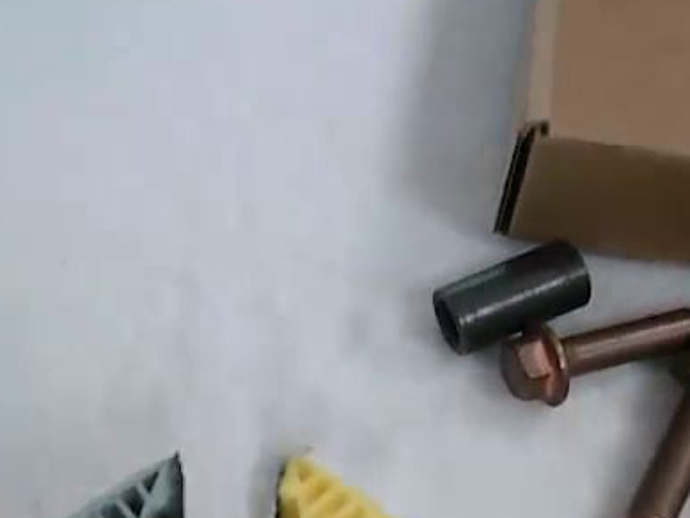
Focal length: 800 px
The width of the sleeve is 18 mm.
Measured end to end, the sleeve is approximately 38 mm.
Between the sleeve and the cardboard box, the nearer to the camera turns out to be the sleeve.
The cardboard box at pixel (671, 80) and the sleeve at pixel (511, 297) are 94 mm apart.
